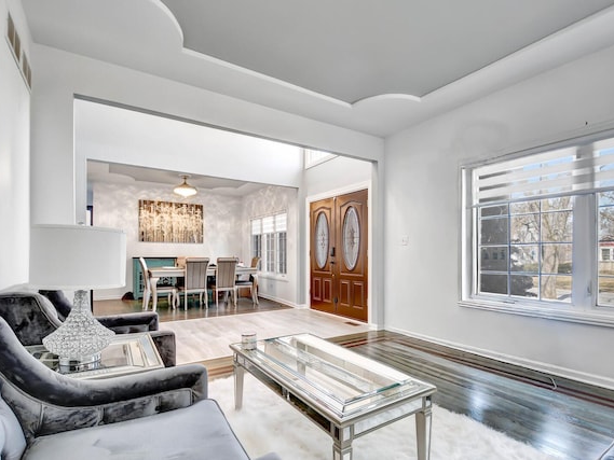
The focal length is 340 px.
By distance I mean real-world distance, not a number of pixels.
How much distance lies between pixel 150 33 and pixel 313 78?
56.7 inches

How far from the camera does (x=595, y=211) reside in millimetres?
2732

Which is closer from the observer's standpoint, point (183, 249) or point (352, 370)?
point (352, 370)

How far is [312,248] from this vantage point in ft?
20.8

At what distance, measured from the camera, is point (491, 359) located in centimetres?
331

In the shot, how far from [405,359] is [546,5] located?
312cm

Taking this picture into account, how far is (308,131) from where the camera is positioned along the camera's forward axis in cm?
407

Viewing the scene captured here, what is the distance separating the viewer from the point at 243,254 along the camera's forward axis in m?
9.22

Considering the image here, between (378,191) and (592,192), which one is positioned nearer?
(592,192)

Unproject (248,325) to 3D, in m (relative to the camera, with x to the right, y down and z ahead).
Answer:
(-0.84, 1.39, 4.89)

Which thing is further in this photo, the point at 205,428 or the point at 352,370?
the point at 352,370

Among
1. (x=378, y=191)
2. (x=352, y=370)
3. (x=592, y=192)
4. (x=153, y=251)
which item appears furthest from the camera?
(x=153, y=251)

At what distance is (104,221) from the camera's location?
7826 millimetres

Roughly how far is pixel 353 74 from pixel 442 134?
1.40 meters

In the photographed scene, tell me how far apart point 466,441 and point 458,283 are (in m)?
2.04

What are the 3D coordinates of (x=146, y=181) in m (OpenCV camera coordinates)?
(-3.77, -1.14, 8.00)

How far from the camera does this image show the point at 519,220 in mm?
3293

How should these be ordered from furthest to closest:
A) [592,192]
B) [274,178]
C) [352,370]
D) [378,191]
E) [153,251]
[153,251] → [274,178] → [378,191] → [592,192] → [352,370]

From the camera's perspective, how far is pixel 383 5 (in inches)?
92.2

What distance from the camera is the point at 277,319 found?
17.6ft

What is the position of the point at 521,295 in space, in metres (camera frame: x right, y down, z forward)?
(2.13, 0.65, 3.26)

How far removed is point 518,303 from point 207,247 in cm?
743

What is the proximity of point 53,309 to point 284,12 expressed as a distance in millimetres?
2495
